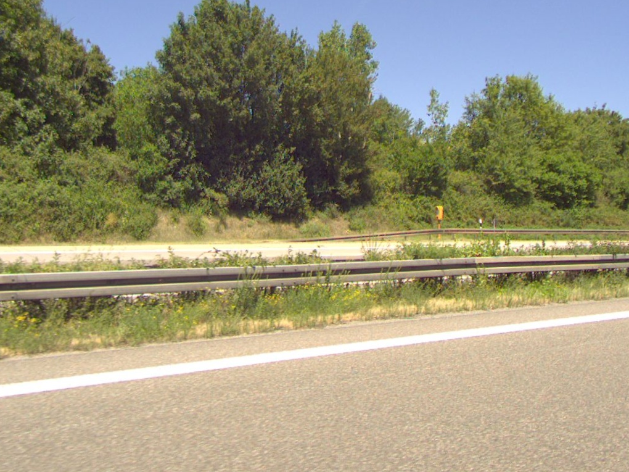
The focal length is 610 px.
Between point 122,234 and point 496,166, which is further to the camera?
point 496,166

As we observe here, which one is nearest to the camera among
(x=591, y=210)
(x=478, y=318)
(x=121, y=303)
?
(x=121, y=303)

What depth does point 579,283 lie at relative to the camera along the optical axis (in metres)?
12.8

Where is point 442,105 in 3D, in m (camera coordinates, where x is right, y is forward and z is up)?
(10.26, 50.36, 10.23)

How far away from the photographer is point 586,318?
893 centimetres

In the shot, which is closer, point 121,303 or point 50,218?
point 121,303

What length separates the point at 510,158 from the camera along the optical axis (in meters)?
48.4

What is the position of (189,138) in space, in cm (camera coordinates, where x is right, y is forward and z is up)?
(-693, 3272, 515)

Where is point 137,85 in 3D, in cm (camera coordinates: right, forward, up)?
(-1225, 4063, 1000)

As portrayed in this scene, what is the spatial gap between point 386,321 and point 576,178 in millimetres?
48930

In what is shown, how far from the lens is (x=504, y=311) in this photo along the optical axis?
29.9 feet

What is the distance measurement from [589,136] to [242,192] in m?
39.0

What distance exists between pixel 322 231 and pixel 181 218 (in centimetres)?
754

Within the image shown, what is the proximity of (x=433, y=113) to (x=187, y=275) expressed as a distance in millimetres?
45297

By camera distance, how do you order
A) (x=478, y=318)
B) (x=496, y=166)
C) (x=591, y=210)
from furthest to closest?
(x=591, y=210) → (x=496, y=166) → (x=478, y=318)

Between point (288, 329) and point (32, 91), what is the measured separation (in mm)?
30659

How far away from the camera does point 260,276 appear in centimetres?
877

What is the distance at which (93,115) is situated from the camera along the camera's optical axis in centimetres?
3194

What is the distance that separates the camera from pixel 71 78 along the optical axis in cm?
3647

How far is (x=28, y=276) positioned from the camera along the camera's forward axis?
692cm

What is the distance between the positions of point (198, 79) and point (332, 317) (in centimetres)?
2662

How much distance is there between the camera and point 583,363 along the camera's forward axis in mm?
6290
